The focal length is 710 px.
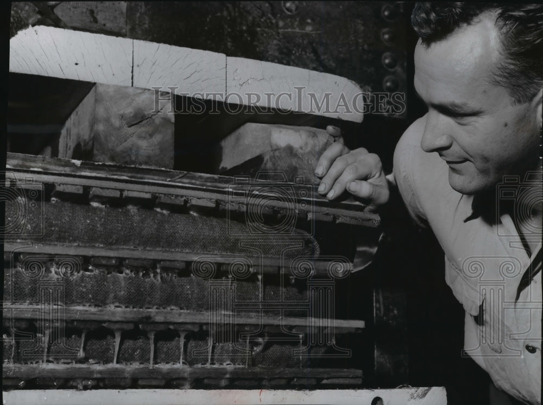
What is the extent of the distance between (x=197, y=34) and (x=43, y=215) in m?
0.38

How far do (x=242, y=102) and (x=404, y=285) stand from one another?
41 centimetres

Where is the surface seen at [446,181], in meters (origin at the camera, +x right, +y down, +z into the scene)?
(0.28, -0.03, 1.12)

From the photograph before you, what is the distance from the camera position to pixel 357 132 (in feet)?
3.78

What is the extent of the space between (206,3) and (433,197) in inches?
18.9

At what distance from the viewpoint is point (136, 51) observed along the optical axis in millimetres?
1039

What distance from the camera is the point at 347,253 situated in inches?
43.5

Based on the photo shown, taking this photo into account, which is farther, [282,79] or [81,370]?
[282,79]

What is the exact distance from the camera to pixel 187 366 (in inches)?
38.7

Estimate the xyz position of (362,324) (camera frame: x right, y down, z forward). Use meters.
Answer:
(0.14, 0.19, 1.10)

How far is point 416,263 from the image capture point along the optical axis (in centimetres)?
118

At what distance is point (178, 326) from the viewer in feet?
3.24

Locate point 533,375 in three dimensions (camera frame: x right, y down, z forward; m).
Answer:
(0.39, 0.26, 1.05)

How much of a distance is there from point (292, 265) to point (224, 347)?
15 cm

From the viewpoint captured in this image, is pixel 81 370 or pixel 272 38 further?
pixel 272 38

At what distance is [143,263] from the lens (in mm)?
974

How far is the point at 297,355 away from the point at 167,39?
1.71 feet

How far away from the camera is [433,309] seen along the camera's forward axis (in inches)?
45.7

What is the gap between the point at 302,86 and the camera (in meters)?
1.11

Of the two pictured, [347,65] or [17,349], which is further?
[347,65]

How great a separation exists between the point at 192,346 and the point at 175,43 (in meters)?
0.46
